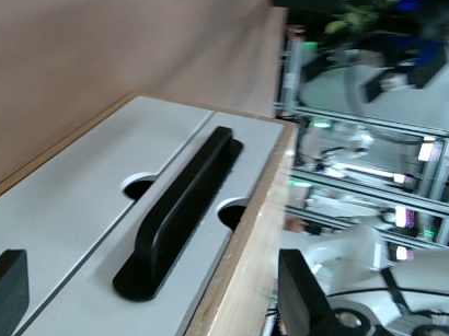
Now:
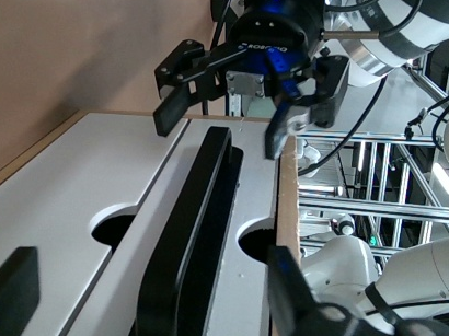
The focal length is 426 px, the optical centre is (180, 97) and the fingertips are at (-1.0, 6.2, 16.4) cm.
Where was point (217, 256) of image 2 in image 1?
[198, 218]
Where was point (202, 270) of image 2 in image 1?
[184, 225]
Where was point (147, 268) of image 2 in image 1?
[145, 218]
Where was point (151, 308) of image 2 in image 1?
[143, 242]
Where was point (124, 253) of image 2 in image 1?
[140, 206]
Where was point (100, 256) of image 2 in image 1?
[125, 206]
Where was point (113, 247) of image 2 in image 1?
[135, 201]
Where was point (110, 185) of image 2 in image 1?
[141, 157]
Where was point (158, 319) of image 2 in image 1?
[146, 248]
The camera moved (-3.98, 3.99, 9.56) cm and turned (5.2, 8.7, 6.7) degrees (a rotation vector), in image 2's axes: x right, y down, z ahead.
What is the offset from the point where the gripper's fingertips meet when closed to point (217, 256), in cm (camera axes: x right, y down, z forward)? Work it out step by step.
Same point in image 1: (198, 218)
Lens distortion: small
Corrected for the turn = (198, 218) rotated by (-5.2, -8.7, -6.7) degrees = (150, 262)
Disparity in x = 150 - 217 = -67 px
Pixels from centre = 150 - 180 = -30 px
Depth = (focal length * move right - pixels from centre * move ahead) / disparity = (426 * (-3.98) - (-30) * 9.56) / (-67) = (-1695.48 - (-286.8)) / (-67) = -1408.68 / (-67) = 21.0 cm
Right of the camera = (x - centre x) * depth / focal length = (217 - 180) * 21.0 / 426 = 1.8 cm
Down from the camera = (y - centre y) * depth / focal length = (256 - 97) * 21.0 / 426 = 7.8 cm
From the fingertips = (right, down, depth) - fingertips = (1.8, 7.8, 21.0) - (-1.0, 6.2, 16.4) = (2.8, 1.6, 4.6) cm
Would closing now pinch that exact spot? no
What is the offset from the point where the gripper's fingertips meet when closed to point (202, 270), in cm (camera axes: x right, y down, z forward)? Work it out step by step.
Same point in image 1: (184, 225)
Lens distortion: small
Corrected for the turn = (184, 225) rotated by (-5.2, -8.7, -6.7) degrees = (136, 272)
Disparity in x = 136 - 202 = -66 px
Pixels from centre = 136 - 180 = -44 px
Depth = (focal length * move right - pixels from centre * move ahead) / disparity = (426 * (-3.98) - (-44) * 9.56) / (-66) = (-1695.48 - (-420.64)) / (-66) = -1274.84 / (-66) = 19.3 cm
Right of the camera = (x - centre x) * depth / focal length = (202 - 180) * 19.3 / 426 = 1.0 cm
Down from the camera = (y - centre y) * depth / focal length = (270 - 97) * 19.3 / 426 = 7.8 cm
From the fingertips = (right, down, depth) - fingertips = (1.0, 7.8, 19.3) - (-1.0, 6.2, 16.4) = (2.0, 1.6, 2.9) cm
Would closing now pinch that exact spot? no
